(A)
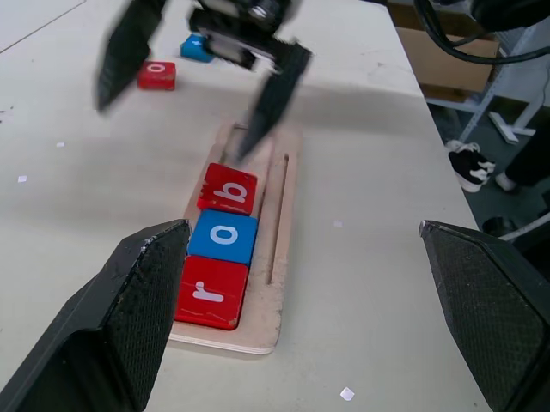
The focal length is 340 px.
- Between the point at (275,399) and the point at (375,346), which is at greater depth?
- The point at (375,346)
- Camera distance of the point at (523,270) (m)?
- 0.069 meters
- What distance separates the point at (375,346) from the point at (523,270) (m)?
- 0.107 meters
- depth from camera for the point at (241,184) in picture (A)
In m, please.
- 0.211 meters
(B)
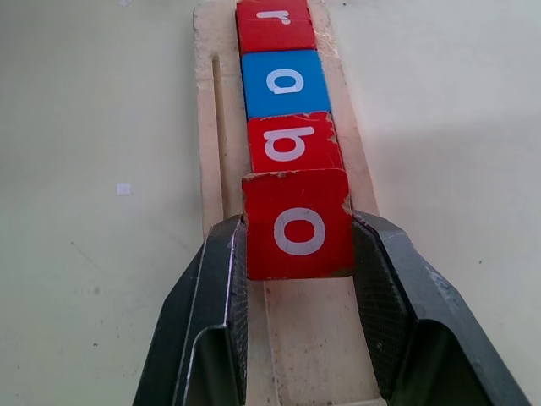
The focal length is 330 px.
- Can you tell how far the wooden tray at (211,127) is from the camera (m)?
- 0.129 meters
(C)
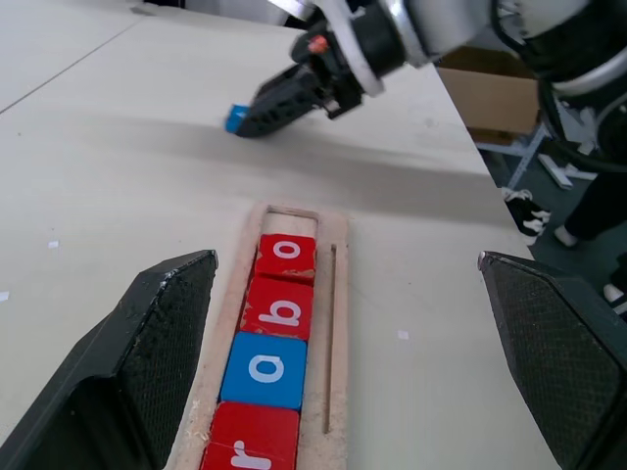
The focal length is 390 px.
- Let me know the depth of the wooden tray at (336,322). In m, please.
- 0.190 meters
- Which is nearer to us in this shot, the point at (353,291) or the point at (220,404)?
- The point at (220,404)
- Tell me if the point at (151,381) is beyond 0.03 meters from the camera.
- Yes
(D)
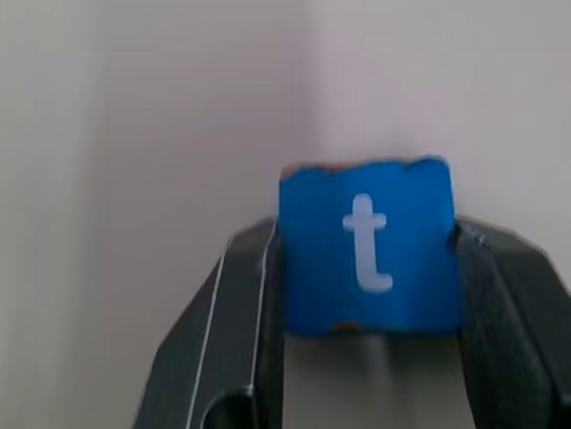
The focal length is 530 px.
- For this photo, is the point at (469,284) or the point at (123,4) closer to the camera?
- The point at (469,284)
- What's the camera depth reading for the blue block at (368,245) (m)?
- 0.095 meters
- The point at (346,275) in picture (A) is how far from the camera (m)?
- 0.186 meters
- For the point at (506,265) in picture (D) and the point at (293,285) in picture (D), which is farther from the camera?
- The point at (293,285) in picture (D)
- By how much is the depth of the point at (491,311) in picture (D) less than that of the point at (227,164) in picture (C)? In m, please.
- 0.203 meters
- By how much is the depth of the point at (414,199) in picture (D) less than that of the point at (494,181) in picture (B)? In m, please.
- 0.021 meters
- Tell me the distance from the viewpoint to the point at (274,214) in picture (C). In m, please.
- 0.246 meters
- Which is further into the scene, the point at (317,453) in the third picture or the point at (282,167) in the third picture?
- The point at (282,167) in the third picture
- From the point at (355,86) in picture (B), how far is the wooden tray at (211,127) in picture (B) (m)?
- 0.060 meters
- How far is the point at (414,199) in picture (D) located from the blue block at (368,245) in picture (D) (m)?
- 0.012 meters
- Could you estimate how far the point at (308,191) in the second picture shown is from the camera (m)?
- 0.093 meters
